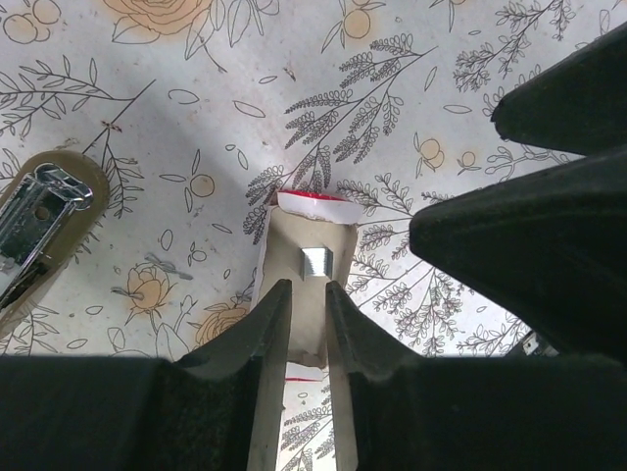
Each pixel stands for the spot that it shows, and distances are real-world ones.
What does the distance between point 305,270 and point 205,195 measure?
52mm

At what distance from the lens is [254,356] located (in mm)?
78

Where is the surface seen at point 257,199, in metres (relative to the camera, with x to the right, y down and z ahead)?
(-0.024, -0.017, 0.156)

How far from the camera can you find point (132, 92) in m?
0.138

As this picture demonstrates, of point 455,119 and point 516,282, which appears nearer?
point 516,282

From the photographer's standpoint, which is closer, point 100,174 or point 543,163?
point 100,174

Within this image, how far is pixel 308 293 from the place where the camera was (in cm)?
16.9

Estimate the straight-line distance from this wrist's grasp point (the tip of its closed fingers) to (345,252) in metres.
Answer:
0.028

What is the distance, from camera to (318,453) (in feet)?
0.614

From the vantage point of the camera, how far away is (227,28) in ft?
0.463

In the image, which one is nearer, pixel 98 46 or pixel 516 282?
pixel 516 282

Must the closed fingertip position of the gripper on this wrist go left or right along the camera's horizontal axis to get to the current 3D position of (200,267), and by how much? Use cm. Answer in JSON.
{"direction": "left", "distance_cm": 4.4}

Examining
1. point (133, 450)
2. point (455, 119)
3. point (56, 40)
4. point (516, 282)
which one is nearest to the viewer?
point (133, 450)

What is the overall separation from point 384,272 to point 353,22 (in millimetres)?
106

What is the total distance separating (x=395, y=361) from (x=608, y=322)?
38 mm

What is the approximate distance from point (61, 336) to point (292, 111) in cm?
12.7

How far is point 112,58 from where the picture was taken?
0.134 metres

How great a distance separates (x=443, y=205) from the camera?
7.9 cm

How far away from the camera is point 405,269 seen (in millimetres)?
178

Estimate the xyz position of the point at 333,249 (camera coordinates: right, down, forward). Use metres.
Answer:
(0.008, 0.004, 0.166)

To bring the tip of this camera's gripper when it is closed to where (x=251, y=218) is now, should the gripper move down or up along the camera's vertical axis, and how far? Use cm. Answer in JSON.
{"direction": "up", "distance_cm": 2.8}

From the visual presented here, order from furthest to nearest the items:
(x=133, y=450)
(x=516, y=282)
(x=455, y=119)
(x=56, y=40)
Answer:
(x=455, y=119)
(x=56, y=40)
(x=516, y=282)
(x=133, y=450)

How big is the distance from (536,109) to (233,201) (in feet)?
0.356

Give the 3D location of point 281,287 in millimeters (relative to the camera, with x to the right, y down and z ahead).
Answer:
(-12, 17, 137)

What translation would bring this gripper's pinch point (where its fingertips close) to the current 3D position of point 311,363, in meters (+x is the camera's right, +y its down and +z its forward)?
(0.002, 0.036, 0.021)

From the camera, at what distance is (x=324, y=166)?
0.160 metres

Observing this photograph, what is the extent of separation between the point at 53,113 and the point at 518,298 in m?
0.156
